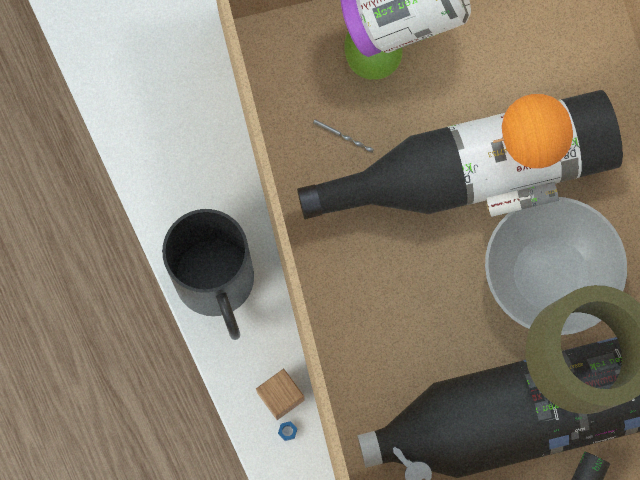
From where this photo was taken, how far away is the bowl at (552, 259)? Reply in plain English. The distance from the camera to the bowl at (552, 259) is 153 centimeters.
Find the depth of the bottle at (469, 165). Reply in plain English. Relative to the camera, the bottle at (469, 165) sits at a depth of 148 centimeters.
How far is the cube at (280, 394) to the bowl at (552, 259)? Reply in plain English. The straight-line distance between the cube at (280, 394) and the bowl at (552, 259) is 29 centimeters.
